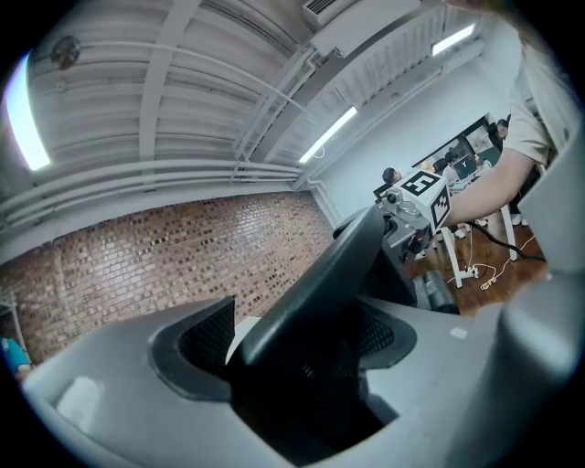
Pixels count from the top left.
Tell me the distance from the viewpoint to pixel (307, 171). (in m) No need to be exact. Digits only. 2.94
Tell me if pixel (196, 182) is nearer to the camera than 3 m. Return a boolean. true
